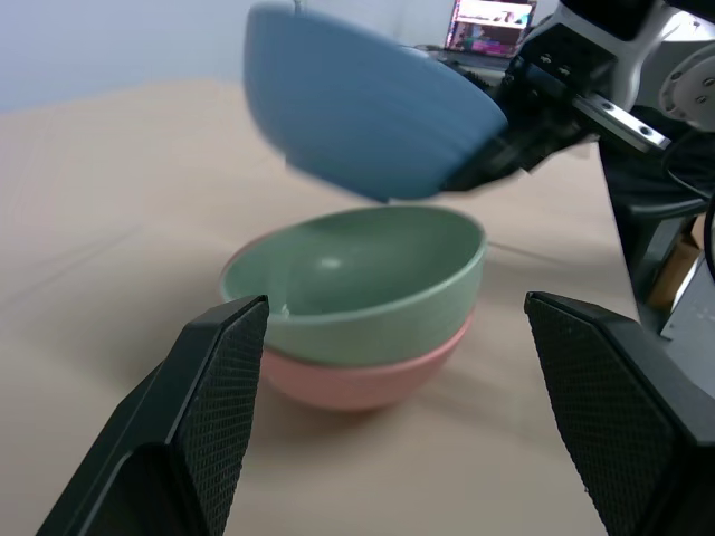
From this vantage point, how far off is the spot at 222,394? 7 cm
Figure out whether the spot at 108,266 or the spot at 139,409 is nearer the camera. The spot at 139,409
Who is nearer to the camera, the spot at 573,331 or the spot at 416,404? The spot at 573,331
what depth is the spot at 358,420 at 23 cm
